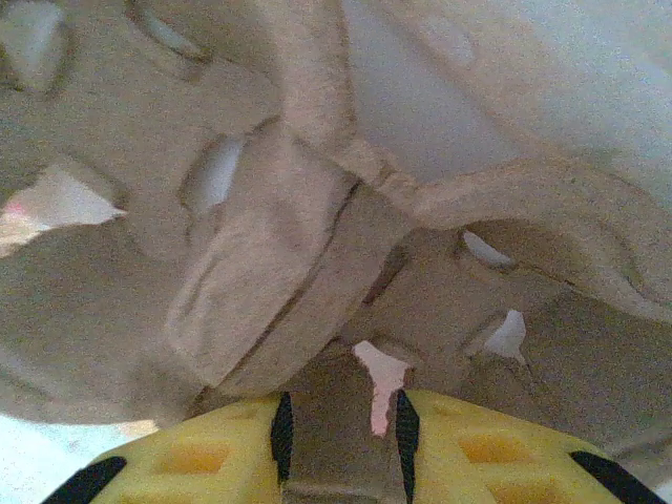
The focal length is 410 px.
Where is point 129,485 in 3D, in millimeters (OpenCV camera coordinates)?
(-29, 32, 55)

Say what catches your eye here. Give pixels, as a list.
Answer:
- brown moulded-pulp carrier (274, 273)

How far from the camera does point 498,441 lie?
2.76 inches

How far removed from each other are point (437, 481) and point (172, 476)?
39 millimetres

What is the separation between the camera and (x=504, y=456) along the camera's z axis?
69mm

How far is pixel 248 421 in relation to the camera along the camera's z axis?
0.074m

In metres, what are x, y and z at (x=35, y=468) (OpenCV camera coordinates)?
(-0.128, 0.092, 0.171)

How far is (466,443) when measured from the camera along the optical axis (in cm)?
7.0

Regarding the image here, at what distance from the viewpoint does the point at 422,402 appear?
8.1 centimetres

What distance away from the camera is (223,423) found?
0.239 feet

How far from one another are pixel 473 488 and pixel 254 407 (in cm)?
4.3

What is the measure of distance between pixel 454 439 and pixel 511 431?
0.035ft

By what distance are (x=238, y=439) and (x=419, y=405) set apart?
34 millimetres

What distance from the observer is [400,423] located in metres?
0.087

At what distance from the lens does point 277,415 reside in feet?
0.254
